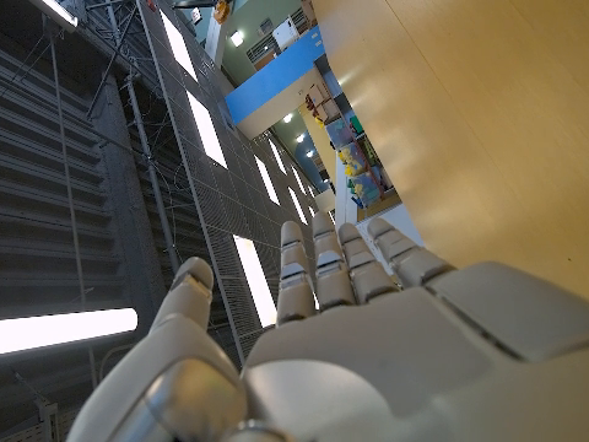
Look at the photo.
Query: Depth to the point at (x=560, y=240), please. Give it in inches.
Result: 14.3
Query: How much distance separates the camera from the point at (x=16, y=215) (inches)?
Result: 77.1
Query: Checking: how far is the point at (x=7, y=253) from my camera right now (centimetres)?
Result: 177.2
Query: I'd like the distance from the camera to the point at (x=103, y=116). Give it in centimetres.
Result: 313.4
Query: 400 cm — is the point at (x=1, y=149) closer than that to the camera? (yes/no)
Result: Yes.
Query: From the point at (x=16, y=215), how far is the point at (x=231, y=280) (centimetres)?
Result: 191.8
